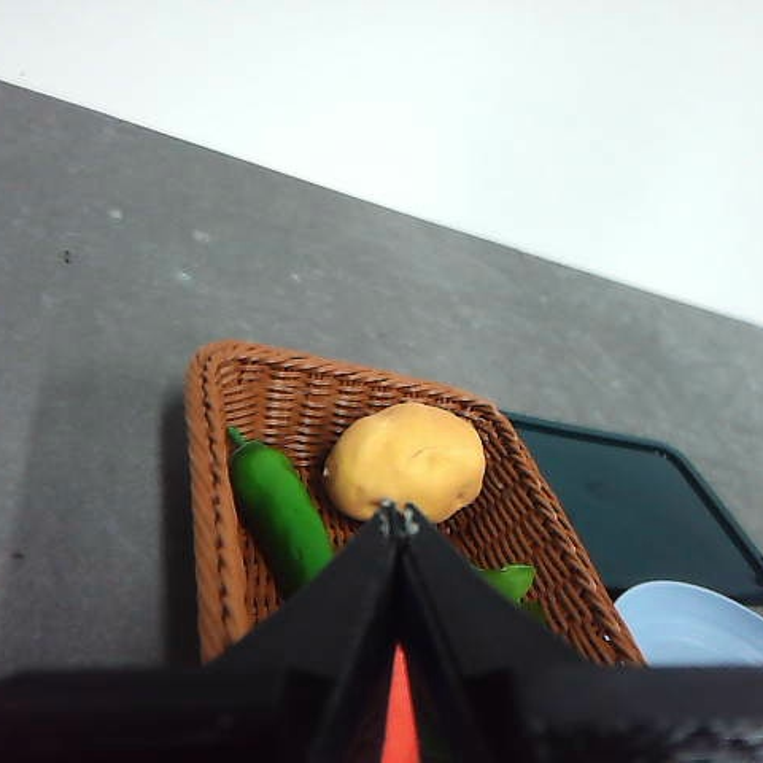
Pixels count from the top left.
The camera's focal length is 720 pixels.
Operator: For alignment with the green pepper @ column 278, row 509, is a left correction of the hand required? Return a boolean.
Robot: true
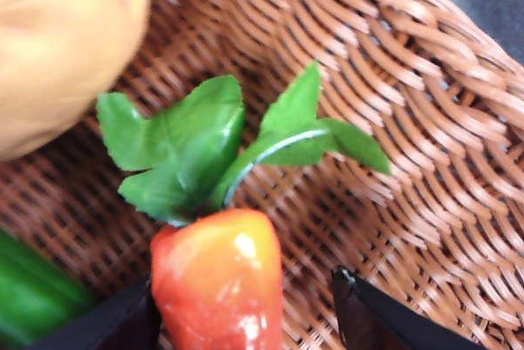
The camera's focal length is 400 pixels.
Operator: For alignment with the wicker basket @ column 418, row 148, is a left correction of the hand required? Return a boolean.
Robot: false
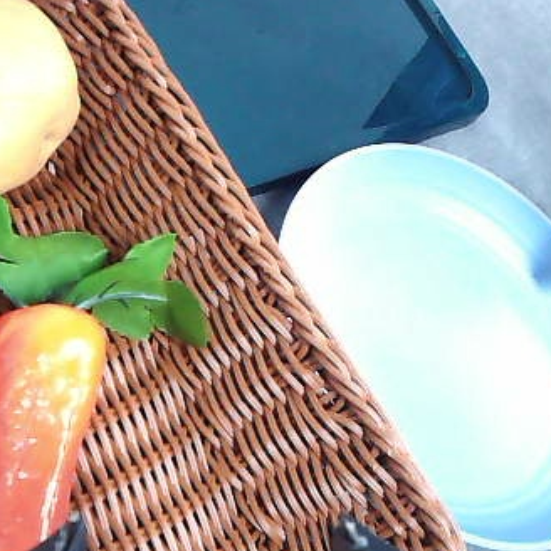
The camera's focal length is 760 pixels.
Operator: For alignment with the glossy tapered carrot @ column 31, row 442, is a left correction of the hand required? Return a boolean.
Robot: true
